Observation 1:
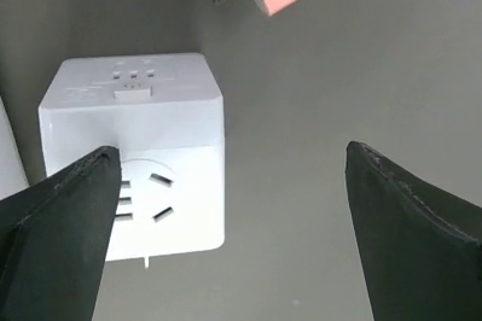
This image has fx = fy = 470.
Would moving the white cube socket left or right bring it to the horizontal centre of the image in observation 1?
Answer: right
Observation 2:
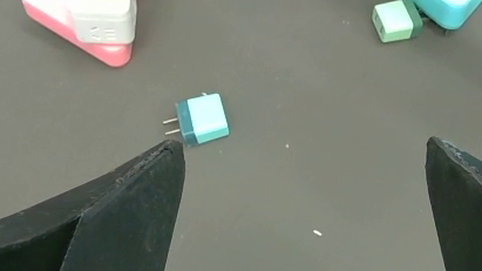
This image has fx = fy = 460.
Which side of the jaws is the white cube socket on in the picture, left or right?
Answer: left
